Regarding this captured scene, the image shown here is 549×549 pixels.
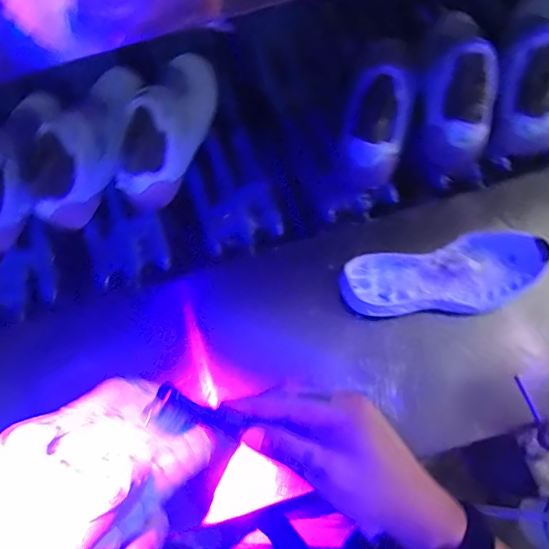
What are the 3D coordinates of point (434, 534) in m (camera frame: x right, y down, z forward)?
(0.100, 0.165, 0.293)

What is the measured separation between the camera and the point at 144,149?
50.6cm

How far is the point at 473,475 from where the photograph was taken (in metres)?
0.59

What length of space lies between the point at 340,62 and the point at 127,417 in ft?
2.02

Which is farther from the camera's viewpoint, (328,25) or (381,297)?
(328,25)

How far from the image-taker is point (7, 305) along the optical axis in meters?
0.52

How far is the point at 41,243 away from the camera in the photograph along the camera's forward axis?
1.821 ft

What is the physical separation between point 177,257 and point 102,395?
274 mm

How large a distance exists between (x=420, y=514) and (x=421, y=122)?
0.44 metres

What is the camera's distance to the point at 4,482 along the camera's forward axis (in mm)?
193

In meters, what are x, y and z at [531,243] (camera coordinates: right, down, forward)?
(0.242, -0.028, 0.465)

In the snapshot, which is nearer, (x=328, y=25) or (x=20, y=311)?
(x=20, y=311)

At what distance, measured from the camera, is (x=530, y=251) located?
1.526ft

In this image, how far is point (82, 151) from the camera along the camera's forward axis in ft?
1.73

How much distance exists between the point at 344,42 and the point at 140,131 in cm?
37.3

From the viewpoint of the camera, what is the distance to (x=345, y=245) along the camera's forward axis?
506mm

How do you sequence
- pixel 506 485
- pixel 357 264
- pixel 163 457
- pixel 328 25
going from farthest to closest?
pixel 328 25
pixel 506 485
pixel 357 264
pixel 163 457

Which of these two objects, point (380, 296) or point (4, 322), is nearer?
point (380, 296)

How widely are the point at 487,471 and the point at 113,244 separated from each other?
1.747 feet

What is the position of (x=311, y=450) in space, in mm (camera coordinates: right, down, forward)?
(24, 117, 303)

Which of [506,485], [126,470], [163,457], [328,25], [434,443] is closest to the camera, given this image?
[126,470]

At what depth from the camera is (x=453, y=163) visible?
571 mm

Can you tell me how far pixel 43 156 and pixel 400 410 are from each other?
468 millimetres
